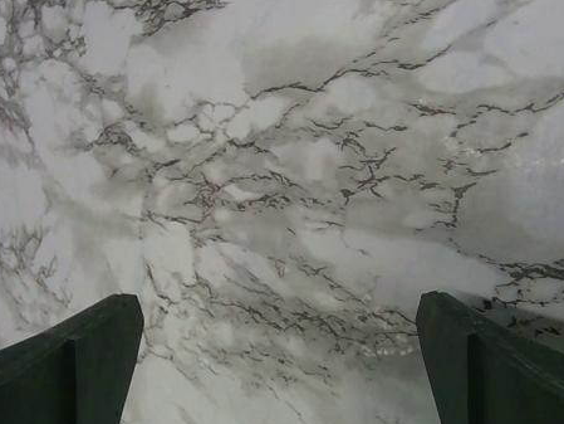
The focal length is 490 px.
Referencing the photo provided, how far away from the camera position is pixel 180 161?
0.794 ft

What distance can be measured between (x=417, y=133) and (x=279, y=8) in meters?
0.082

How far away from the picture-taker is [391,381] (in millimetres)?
165

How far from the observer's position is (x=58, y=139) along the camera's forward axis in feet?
1.076

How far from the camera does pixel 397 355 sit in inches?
6.45

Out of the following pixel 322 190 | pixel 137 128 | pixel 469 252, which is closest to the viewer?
pixel 469 252

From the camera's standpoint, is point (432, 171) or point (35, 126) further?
point (35, 126)

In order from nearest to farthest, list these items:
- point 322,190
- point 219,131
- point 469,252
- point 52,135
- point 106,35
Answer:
point 469,252
point 322,190
point 219,131
point 106,35
point 52,135

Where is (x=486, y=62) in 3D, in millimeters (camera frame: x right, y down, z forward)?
(60, -44, 145)

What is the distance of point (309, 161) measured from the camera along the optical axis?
7.46 inches

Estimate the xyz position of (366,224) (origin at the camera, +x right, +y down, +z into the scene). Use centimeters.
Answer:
(3.0, 0.4, 17.2)

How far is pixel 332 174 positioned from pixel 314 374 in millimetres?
77

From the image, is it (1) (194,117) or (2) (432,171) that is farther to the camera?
(1) (194,117)

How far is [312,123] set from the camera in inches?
7.43

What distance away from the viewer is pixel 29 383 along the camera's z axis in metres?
0.087

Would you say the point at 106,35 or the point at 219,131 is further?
the point at 106,35

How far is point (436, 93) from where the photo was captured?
0.156 m

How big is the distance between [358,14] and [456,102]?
5.0 cm

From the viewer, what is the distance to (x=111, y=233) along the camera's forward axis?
0.285 m

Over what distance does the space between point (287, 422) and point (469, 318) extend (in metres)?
0.111

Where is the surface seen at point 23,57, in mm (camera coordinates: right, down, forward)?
(-184, -110, 362)

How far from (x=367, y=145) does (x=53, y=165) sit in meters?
0.242

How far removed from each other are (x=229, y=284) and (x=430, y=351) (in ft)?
0.352
